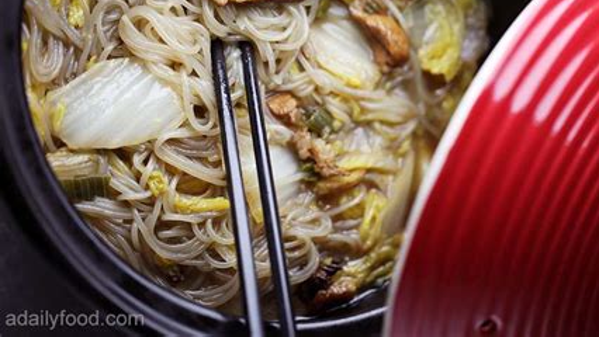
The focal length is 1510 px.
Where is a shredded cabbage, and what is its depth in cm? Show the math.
Location: (113, 107)
Edge pixels: (49, 113), (179, 101)
Apparent span = √((179 - 49)² + (113 - 101)²) = 131 px
True span ≈ 5.1 cm
Depth = focal length · true span / apparent span = 1510 · 5.1 / 131 = 58.8 cm
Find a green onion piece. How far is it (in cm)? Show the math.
Location: (86, 187)
Edge pixels: (63, 188), (108, 186)
Apparent span = √((108 - 63)² + (188 - 186)²) = 45 px
True span ≈ 1.8 cm
Depth = focal length · true span / apparent span = 1510 · 1.8 / 45 = 60.4 cm
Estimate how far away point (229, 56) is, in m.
0.624
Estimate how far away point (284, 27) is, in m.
0.630
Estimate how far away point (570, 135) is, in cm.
51.6
